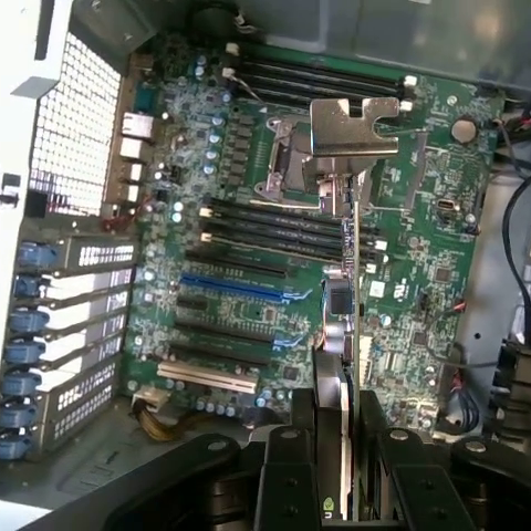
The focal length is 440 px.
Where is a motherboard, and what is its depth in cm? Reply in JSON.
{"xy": [239, 243], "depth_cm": 36.7}
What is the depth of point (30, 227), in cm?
25.7
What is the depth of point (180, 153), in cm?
37.3
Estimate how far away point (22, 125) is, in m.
0.225
